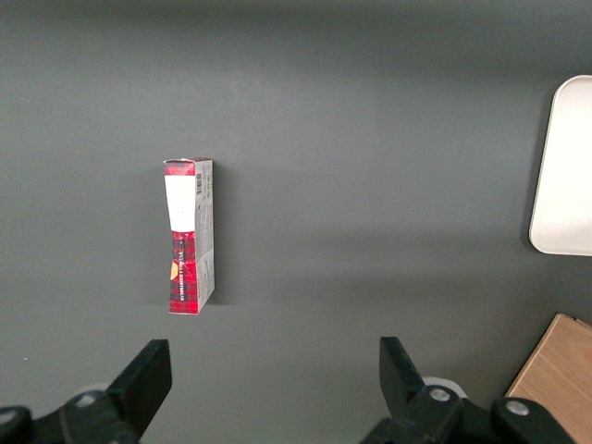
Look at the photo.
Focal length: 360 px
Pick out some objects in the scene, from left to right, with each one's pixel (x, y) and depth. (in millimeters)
red white box: [189, 182], 437 mm
brown wooden box: [557, 376], 541 mm
white plastic tray: [561, 221], 547 mm

